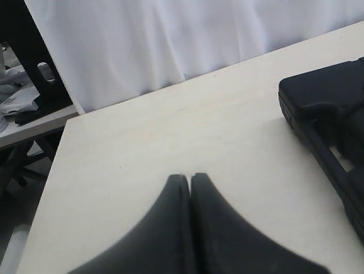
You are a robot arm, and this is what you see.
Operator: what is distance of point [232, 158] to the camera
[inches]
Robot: 17 in
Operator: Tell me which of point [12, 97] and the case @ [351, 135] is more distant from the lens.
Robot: point [12, 97]
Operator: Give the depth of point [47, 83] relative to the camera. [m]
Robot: 0.75 m
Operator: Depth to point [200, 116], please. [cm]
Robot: 54 cm
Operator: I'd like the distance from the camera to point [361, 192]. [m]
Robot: 0.26 m
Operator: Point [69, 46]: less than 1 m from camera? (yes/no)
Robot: yes
